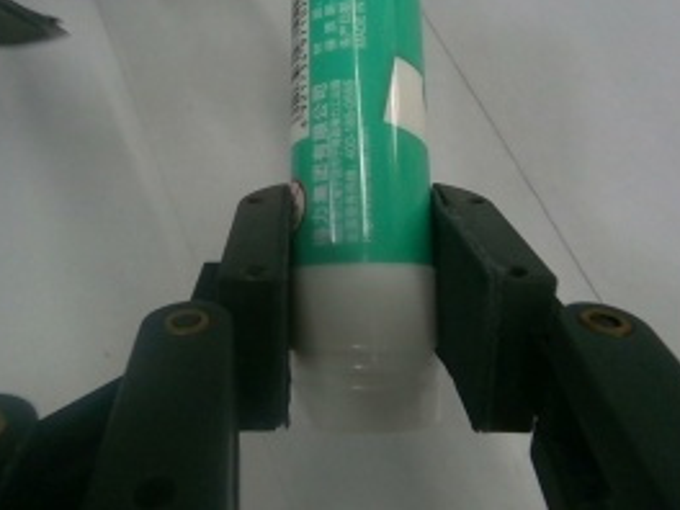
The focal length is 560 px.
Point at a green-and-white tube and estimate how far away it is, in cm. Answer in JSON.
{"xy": [361, 274], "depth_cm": 8.1}
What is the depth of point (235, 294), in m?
0.07
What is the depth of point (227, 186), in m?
0.17
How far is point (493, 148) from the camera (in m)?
0.15
